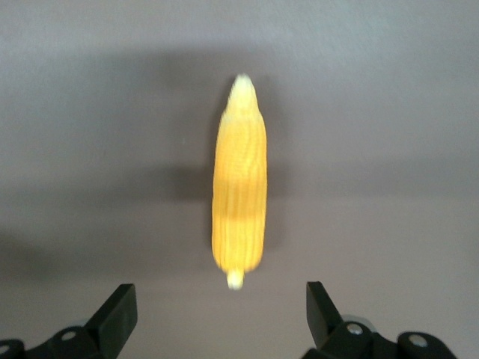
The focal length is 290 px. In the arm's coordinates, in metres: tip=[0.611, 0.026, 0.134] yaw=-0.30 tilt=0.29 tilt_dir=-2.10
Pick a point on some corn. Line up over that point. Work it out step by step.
Corn: pixel (239, 194)
Going straight down, the gripper lands at: (234, 205)
Offset right in the picture ~ 0.004 m
Offset up in the picture ~ 0.011 m
Picture right, in the arm's axes = (cos(yaw), sin(yaw)) = (cos(-0.30), sin(-0.30)) = (0.955, -0.296)
Picture up, in the arm's axes = (-sin(yaw), cos(yaw)) = (0.296, 0.955)
Move = offset right * picture right + offset up * picture up = 0.004 * (0.955, -0.296) + 0.011 * (0.296, 0.955) = (0.007, 0.009) m
Goal = tip + move = (0.611, 0.026) + (0.007, 0.009) = (0.618, 0.035) m
Distance to move = sqrt(0.007**2 + 0.009**2) = 0.011 m
Lined up already (within 0.02 m)? 0.011 < 0.02, so yes
